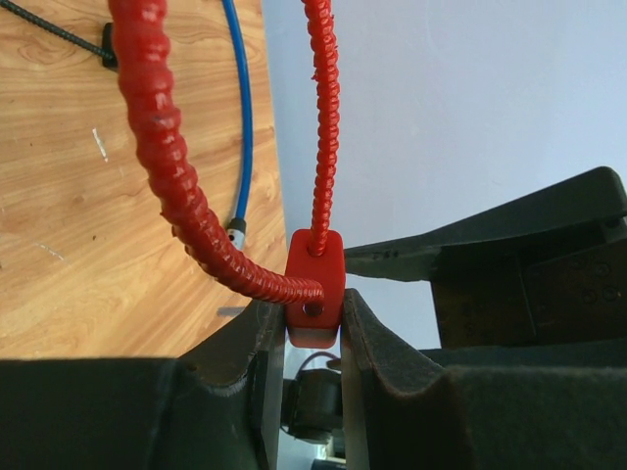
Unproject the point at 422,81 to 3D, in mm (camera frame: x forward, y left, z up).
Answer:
(675, -175, 245)

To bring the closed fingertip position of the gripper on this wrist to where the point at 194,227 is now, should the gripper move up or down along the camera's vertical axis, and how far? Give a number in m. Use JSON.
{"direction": "up", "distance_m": 0.021}

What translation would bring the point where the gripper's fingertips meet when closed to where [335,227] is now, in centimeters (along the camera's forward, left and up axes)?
(65.9, -4.2, 3.4)

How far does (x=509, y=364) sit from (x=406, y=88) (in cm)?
60.6

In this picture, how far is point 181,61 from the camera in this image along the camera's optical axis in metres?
0.423

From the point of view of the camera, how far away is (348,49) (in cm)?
68.8

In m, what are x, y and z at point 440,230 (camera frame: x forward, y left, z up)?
(0.182, -0.055, 0.002)

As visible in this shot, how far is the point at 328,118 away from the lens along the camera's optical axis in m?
0.105

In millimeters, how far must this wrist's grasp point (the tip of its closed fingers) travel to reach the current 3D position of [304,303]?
29

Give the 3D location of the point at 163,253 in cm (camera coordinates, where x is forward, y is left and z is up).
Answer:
(40.2, 14.3, -1.7)

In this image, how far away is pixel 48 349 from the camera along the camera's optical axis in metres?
0.281

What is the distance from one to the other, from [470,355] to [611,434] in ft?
0.449

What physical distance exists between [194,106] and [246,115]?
120 mm

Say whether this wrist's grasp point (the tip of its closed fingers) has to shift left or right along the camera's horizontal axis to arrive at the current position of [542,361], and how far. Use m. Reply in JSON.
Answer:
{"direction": "right", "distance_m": 0.085}

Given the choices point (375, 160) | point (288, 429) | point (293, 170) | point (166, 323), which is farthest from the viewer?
point (293, 170)

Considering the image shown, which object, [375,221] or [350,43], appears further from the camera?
[375,221]

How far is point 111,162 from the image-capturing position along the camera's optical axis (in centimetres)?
33.3

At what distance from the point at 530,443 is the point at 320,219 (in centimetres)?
9.8

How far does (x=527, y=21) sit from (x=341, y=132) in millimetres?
321

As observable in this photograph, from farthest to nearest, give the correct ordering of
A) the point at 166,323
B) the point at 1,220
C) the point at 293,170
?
the point at 293,170
the point at 166,323
the point at 1,220

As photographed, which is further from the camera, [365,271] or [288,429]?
[288,429]

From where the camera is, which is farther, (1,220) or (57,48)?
(57,48)

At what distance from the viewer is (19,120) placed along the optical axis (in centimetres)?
25.9

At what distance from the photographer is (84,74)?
12.03 inches

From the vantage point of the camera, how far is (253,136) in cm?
57.0

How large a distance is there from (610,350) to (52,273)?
31.3 cm

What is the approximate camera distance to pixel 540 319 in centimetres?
18.3
